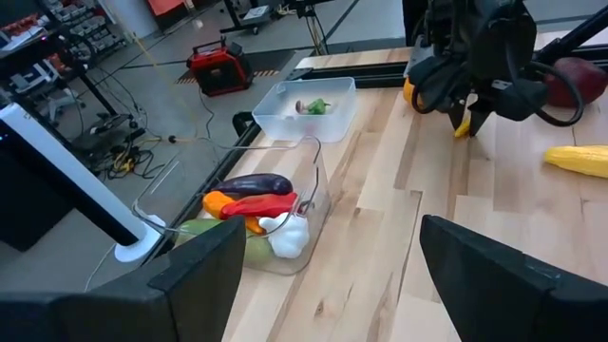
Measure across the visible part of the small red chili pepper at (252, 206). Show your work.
Physical span: about 10.7 cm
Edges: (221, 208), (292, 205)
Span in pixels = sqrt((292 - 221)^2 + (208 - 205)^2) = 71 px
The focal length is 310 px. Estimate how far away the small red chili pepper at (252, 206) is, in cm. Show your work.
Depth = focal length * physical span / span in pixels = 310 * 10.7 / 71 = 46.7 cm
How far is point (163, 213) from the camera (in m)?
0.52
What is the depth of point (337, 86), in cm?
63.8
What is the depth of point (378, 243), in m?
0.40
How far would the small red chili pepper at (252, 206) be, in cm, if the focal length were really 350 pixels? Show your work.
Depth = focal length * physical span / span in pixels = 350 * 10.7 / 71 = 52.7 cm
